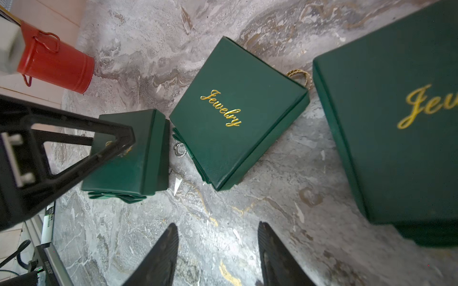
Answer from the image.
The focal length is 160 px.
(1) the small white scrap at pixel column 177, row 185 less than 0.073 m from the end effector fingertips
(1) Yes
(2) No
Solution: (2) No
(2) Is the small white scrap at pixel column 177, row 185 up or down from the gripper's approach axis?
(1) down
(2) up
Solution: (1) down
